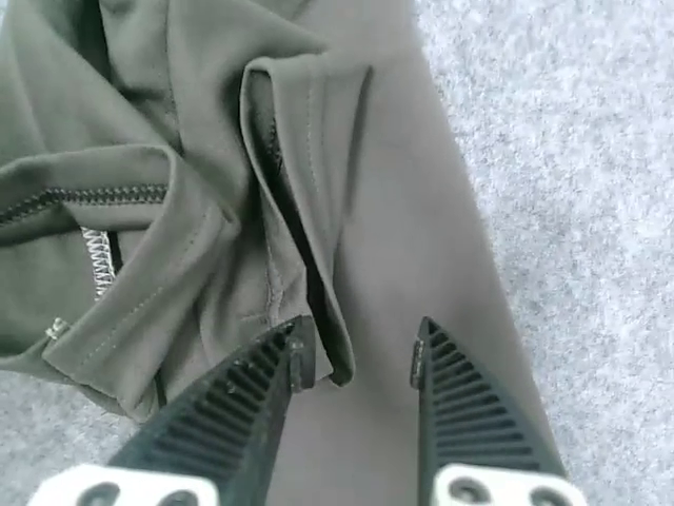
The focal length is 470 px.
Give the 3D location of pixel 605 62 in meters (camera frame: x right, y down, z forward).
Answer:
(0.106, -0.078, 0.196)

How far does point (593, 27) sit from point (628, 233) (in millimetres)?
85

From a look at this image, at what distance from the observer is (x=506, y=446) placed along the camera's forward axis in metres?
0.085

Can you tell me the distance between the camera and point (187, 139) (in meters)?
0.159

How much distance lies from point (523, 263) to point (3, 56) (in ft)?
0.655

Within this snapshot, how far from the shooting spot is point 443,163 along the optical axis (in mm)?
180

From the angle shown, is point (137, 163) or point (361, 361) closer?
point (137, 163)

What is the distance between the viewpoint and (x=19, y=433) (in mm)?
201

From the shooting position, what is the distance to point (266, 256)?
17.1 cm

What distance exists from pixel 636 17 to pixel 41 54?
218 millimetres

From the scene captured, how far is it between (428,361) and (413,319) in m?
0.069

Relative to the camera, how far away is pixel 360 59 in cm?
16.6

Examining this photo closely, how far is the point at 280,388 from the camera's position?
0.107 m

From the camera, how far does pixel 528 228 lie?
20.0 centimetres

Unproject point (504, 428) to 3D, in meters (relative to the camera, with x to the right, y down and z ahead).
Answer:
(0.030, 0.033, 0.090)

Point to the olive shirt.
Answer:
(442, 264)

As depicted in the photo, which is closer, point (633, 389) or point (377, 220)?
point (377, 220)

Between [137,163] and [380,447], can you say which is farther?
[380,447]
